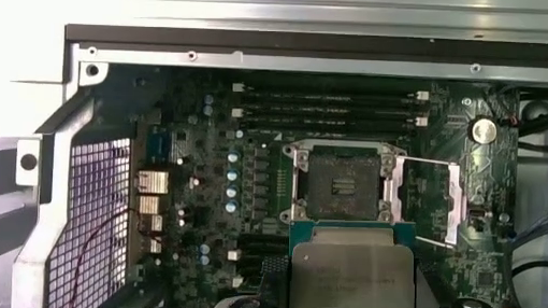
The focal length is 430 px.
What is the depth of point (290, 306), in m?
0.147
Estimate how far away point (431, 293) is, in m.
0.125
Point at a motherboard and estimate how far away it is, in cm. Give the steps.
Position in the image: (257, 153)
Edge pixels: (139, 189), (514, 202)
Apparent size = √((514 - 139)² + (202 - 189)²) = 375 px
Physical size ≈ 29.8 cm
Depth = focal length · physical size / apparent size = 430 · 29.8 / 375 = 34.2 cm
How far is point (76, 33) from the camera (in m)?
0.207
